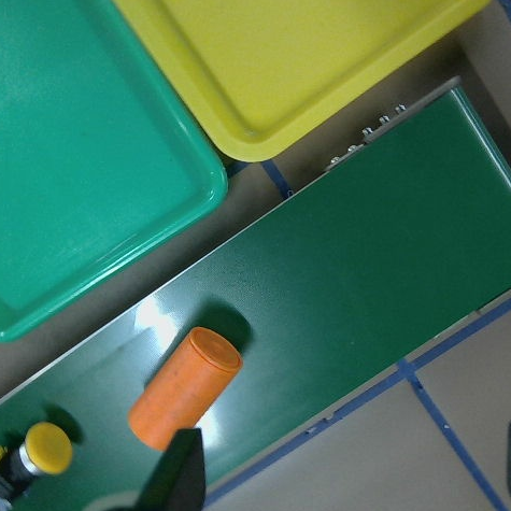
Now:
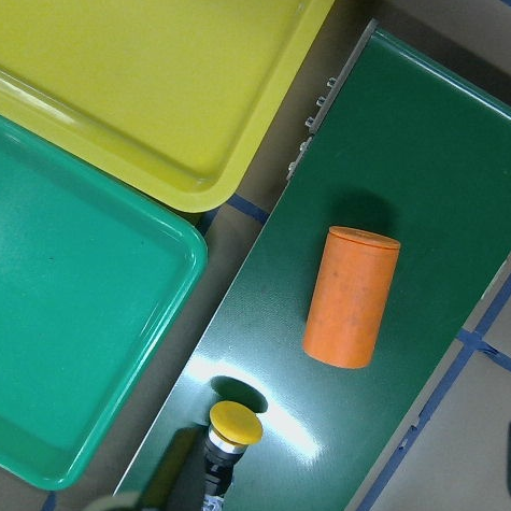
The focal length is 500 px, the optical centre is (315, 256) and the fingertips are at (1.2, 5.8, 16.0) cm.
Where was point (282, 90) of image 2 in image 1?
[354, 93]
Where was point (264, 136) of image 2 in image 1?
[322, 122]
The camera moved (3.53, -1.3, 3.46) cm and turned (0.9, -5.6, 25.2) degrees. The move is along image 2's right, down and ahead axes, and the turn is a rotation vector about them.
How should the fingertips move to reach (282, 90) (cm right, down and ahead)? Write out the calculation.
Match in image 1: (354, 93)
Lens distortion: small
Corrected for the turn = (354, 93) rotated by (-0.9, 5.6, -25.2) degrees = (330, 89)
Disparity in x = 330 − 282 = 48 px
Pixels from centre = 330 − 315 = 15 px
Depth = (focal length × move right − pixels from centre × move ahead) / disparity = (500 × 3.53 − 15 × 3.46) / 48 = (1765 − 51.9) / 48 = 1713.1 / 48 = 35.7 cm
Right of the camera = (x − centre x) × depth / focal length = (282 − 315) × 35.7 / 500 = -2.4 cm
Down from the camera = (y − centre y) × depth / focal length = (90 − 256) × 35.7 / 500 = -11.9 cm
From the fingertips = (right, down, depth) − fingertips = (-2.4, -11.9, 35.7) − (1.2, 5.8, 16.0) = (-3.6, -17.7, 19.7) cm
Would the fingertips close on that exact spot? no
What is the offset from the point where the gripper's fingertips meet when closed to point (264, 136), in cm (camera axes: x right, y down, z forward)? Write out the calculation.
Match in image 1: (322, 122)
Lens distortion: small
Corrected for the turn = (322, 122) rotated by (-0.9, 5.6, -25.2) degrees = (313, 129)
Disparity in x = 313 − 264 = 49 px
Pixels from centre = 313 − 315 = -2 px
Depth = (focal length × move right − pixels from centre × move ahead) / disparity = (500 × 3.53 − (-2) × 3.46) / 49 = (1765 − (-6.92)) / 49 = 1771.92 / 49 = 36.2 cm
Right of the camera = (x − centre x) × depth / focal length = (264 − 315) × 36.2 / 500 = -3.7 cm
Down from the camera = (y − centre y) × depth / focal length = (136 − 256) × 36.2 / 500 = -8.7 cm
From the fingertips = (right, down, depth) − fingertips = (-3.7, -8.7, 36.2) − (1.2, 5.8, 16.0) = (-4.9, -14.5, 20.2) cm
Would the fingertips close on that exact spot? no
